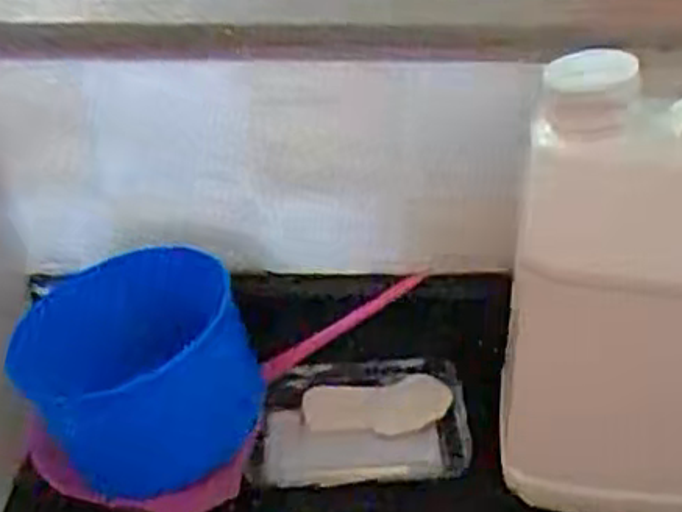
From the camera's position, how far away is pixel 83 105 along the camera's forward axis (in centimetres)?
47.8

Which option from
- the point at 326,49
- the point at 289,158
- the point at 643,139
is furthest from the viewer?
the point at 289,158

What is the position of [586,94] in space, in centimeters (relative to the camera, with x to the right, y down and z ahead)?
(9.7, -6.4, 38.2)

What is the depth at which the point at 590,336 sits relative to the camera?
41.9cm

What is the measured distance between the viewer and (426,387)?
546mm

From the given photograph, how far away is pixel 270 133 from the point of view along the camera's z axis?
0.49m

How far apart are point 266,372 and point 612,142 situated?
0.23 m

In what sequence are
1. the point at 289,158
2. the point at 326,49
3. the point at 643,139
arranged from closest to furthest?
1. the point at 643,139
2. the point at 326,49
3. the point at 289,158

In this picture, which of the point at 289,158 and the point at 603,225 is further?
the point at 289,158

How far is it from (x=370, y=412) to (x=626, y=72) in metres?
0.25

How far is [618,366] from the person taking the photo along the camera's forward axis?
0.42 metres

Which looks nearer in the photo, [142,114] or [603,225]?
[603,225]

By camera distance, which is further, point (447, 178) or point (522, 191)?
point (447, 178)

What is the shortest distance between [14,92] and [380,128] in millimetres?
174

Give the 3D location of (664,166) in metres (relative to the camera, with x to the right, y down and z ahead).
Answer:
(0.129, -0.036, 0.381)

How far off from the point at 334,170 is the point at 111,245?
12.6 centimetres

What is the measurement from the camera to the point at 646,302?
0.40 m

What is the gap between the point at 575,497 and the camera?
0.47 metres

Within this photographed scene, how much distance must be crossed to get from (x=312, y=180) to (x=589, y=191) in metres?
0.17

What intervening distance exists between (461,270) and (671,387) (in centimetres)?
15.2

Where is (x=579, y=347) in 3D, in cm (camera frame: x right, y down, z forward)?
(10.5, 4.0, 42.4)

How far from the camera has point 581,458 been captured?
1.496 ft

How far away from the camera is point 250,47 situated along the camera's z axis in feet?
1.51
